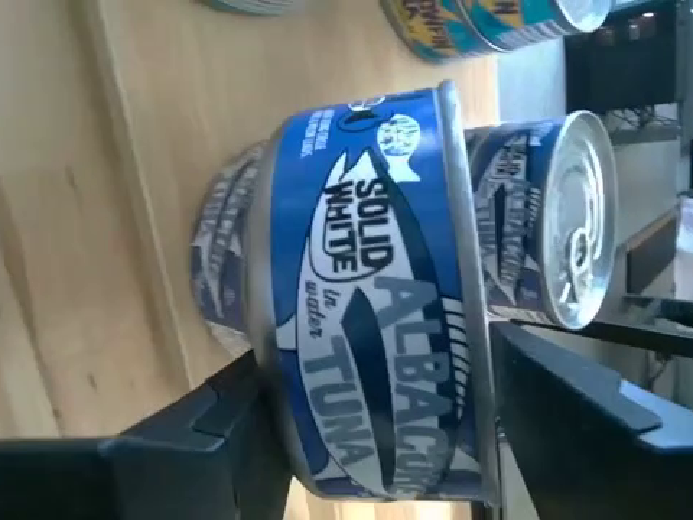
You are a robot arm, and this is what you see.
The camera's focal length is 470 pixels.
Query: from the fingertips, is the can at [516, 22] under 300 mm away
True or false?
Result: true
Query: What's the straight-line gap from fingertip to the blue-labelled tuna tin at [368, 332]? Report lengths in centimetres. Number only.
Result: 3.2
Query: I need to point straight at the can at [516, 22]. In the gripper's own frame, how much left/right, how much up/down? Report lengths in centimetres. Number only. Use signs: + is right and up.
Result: 4.6, 7.7
